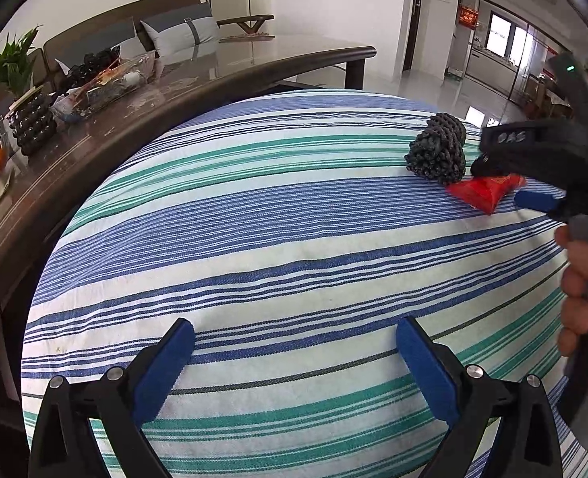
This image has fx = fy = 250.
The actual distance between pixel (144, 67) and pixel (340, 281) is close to 53.2 centimeters.
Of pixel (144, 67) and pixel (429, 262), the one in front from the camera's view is pixel (429, 262).
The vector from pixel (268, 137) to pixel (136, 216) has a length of 13.8 centimeters.
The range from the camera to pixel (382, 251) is 13.9 centimeters.
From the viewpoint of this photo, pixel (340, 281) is 12.7 centimeters away.
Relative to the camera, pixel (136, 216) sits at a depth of 16.0 centimeters.
